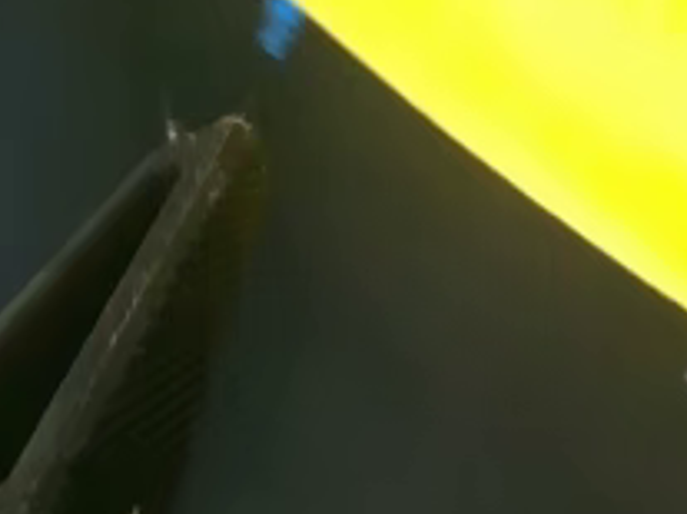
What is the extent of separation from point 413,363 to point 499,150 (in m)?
0.083

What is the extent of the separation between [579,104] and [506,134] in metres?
0.023

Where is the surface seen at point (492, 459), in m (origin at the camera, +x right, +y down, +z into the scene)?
(0.044, 0.059, 0.317)

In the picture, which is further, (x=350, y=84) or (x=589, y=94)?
(x=350, y=84)

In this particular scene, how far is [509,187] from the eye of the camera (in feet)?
1.006

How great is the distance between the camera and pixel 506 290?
309 millimetres

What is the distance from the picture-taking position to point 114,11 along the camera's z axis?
45.8 cm

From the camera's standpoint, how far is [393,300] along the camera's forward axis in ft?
1.132

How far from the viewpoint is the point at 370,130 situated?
35.0 cm

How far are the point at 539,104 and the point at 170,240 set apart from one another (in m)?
0.190

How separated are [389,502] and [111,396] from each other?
0.882 feet

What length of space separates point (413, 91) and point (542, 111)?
0.153 ft

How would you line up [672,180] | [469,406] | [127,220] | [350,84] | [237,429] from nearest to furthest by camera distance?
[127,220] < [672,180] < [469,406] < [350,84] < [237,429]

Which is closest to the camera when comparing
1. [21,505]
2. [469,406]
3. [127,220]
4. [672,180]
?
[21,505]

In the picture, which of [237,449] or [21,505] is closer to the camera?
[21,505]

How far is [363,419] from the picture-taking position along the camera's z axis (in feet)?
1.176

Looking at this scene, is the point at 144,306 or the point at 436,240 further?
the point at 436,240

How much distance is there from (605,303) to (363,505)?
12.1cm

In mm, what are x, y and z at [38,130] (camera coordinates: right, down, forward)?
(-130, -56, 507)

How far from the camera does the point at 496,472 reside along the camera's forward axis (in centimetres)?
31.6

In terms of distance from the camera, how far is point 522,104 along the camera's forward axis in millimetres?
284

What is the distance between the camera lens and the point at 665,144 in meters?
0.253

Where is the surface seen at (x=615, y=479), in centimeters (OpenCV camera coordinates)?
(7.3, 6.0, 28.3)
